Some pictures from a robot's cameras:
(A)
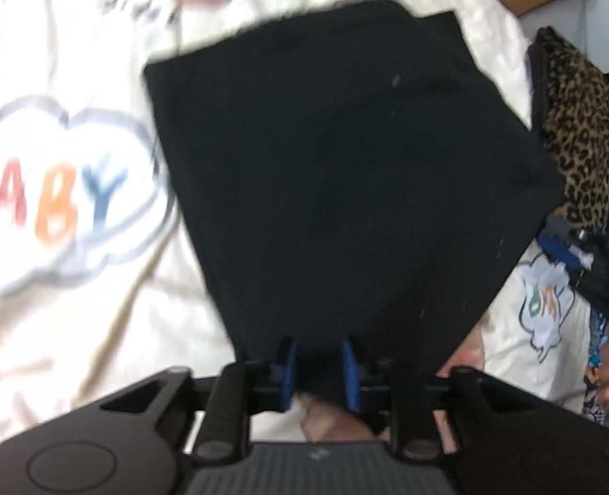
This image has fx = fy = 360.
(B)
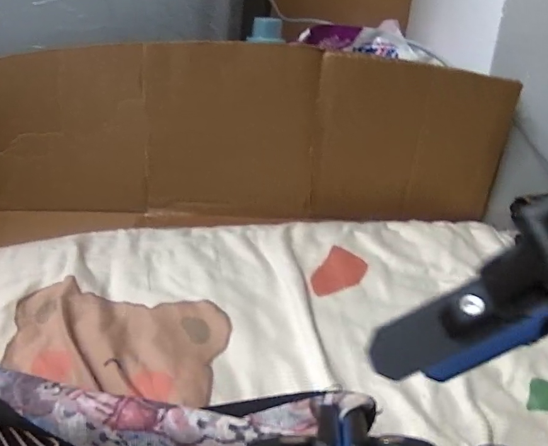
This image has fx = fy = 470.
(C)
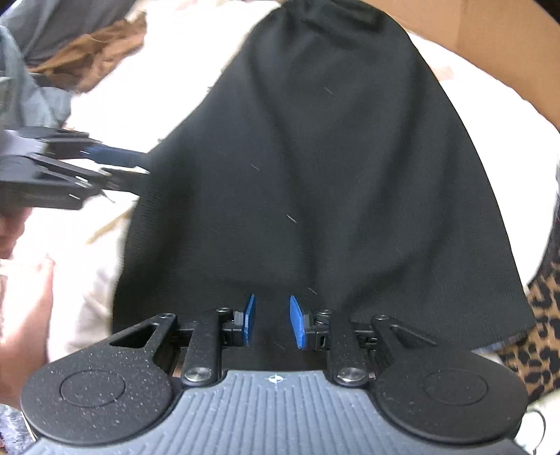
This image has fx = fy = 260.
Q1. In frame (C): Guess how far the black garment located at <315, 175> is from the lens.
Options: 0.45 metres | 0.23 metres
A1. 0.23 metres

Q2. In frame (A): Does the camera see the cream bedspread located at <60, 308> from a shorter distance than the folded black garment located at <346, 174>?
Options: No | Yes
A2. Yes

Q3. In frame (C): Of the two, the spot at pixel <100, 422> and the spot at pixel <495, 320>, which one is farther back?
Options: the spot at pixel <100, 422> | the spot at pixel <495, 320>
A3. the spot at pixel <495, 320>

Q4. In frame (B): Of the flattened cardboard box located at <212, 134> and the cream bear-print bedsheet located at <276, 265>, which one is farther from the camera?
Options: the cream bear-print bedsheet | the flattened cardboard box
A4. the flattened cardboard box

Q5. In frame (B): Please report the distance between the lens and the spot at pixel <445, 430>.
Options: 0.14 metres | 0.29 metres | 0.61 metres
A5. 0.29 metres

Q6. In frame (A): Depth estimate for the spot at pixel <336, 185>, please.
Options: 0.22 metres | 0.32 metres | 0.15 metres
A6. 0.22 metres

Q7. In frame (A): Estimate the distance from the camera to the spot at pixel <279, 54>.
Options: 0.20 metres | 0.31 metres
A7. 0.20 metres

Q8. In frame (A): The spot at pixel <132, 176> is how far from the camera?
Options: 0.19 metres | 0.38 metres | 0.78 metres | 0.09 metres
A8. 0.19 metres

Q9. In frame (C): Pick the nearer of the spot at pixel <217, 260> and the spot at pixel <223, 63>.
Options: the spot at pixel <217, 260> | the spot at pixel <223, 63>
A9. the spot at pixel <217, 260>

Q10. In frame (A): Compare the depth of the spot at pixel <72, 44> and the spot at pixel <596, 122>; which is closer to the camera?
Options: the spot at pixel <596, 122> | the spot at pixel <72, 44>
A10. the spot at pixel <72, 44>

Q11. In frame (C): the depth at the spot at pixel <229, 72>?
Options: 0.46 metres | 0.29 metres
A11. 0.29 metres

